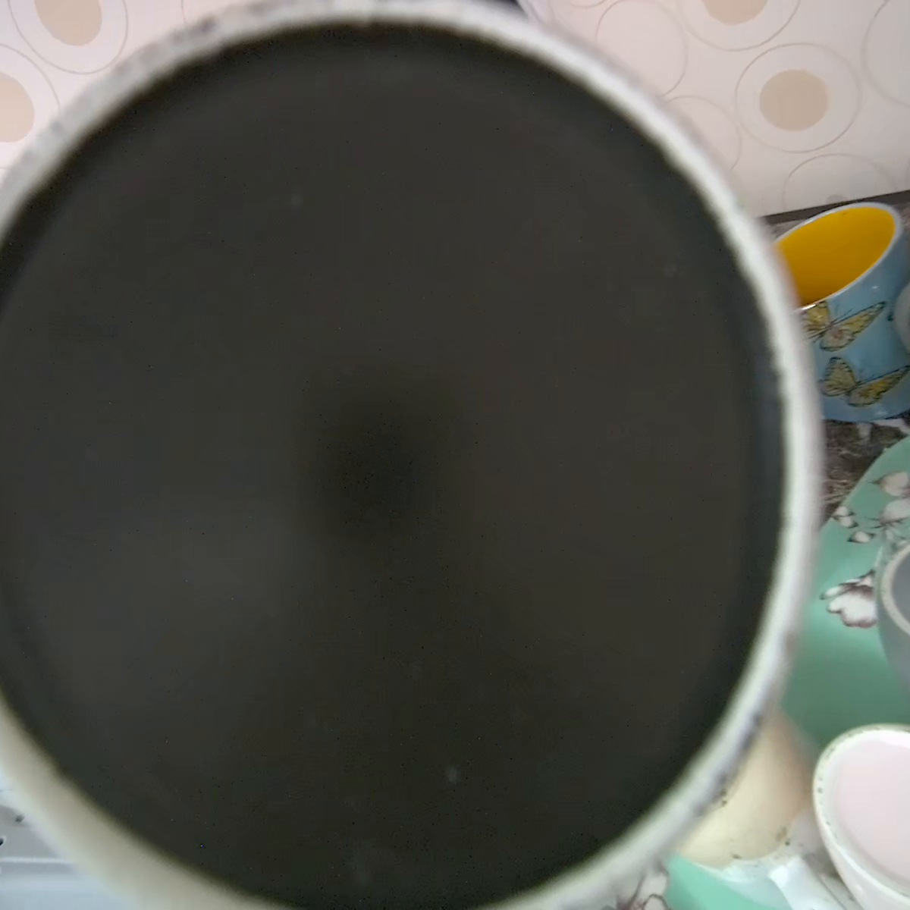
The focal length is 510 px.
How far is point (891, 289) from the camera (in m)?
0.296
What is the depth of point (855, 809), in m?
0.184
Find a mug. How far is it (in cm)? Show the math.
Pixel: (840, 238)
Edge pixels: (833, 208), (891, 416)
Span in the image = sqrt((891 - 833)**2 + (416 - 208)**2) = 216 px
True span ~ 13.5 cm
Distance from the camera = focal length * true span / span in the image = 510 * 13.5 / 216 = 31.9 cm
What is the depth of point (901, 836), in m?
0.173
